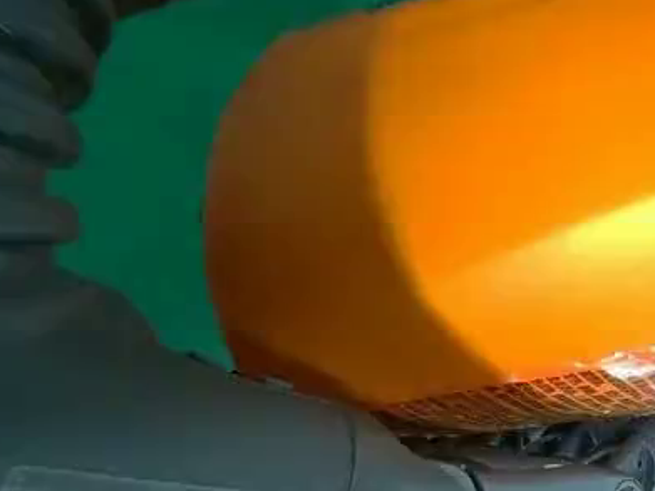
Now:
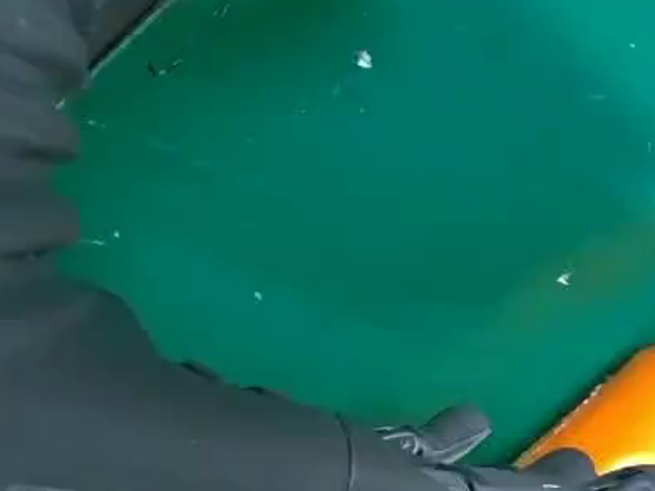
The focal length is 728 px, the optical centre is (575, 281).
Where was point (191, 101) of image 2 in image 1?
out of view
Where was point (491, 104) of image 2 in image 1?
out of view
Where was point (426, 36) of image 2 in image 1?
out of view
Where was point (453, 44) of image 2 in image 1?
out of view
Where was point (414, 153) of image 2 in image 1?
out of view
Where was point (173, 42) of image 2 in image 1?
out of view
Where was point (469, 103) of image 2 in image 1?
out of view
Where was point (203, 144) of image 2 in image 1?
out of view
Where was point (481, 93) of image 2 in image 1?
out of view
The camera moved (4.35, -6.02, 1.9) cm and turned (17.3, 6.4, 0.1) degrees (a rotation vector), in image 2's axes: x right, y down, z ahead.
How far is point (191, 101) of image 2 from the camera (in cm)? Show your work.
In image 1: out of view, so can't triangulate
Depth by eye ~ 15.5 cm
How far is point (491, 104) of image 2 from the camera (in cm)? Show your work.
In image 1: out of view, so can't triangulate
Depth by eye ~ 19.2 cm
